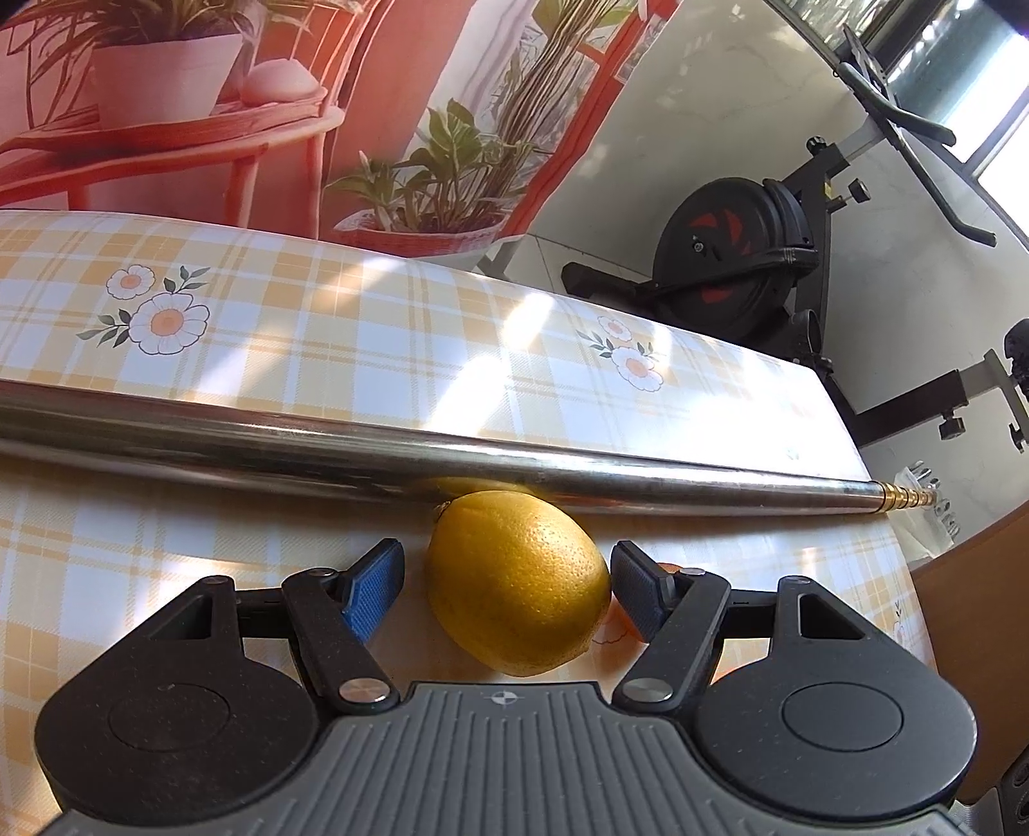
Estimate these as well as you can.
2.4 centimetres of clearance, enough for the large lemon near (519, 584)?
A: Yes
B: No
B: No

